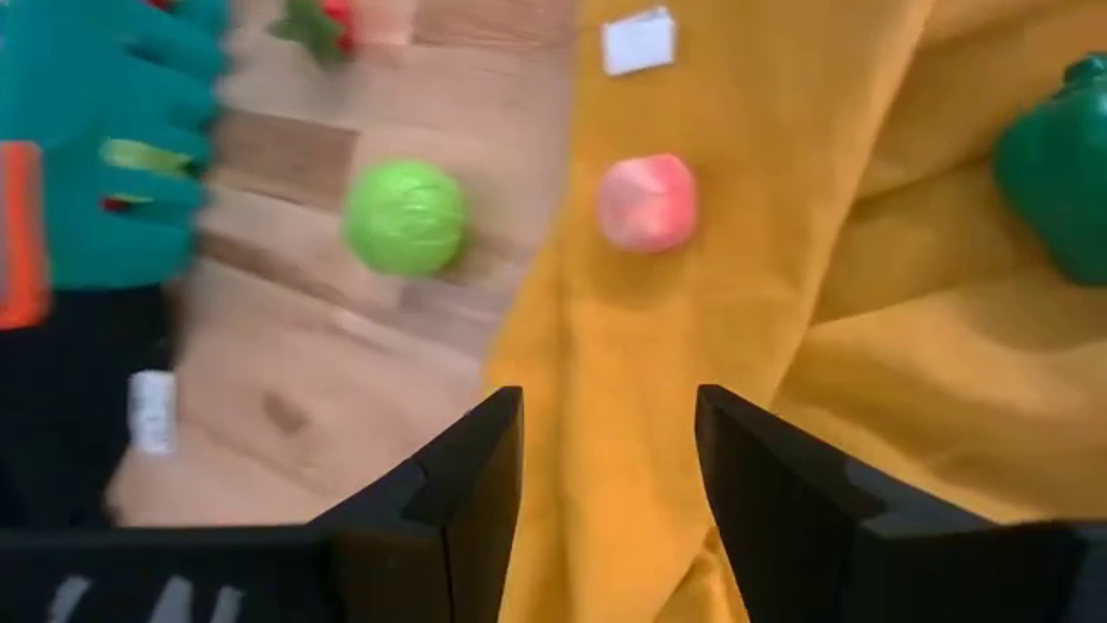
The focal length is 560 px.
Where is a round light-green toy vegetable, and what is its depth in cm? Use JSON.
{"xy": [407, 218], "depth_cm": 21.6}
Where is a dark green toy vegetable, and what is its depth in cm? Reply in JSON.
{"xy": [1061, 165], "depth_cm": 13.5}
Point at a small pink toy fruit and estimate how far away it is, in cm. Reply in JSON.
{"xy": [649, 201], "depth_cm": 17.2}
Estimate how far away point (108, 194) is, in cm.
27.0
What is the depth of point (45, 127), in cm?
24.0
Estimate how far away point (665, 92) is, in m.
0.195
